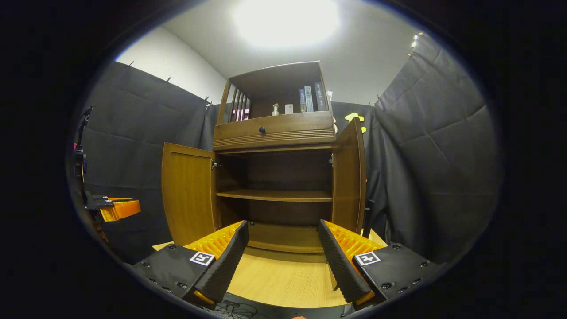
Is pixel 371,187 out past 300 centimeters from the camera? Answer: no
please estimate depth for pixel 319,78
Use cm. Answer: 74.3 centimeters
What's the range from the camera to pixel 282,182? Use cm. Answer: 89.2 centimeters
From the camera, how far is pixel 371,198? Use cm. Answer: 115.5 centimeters
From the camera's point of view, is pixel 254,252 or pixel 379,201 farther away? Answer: pixel 379,201
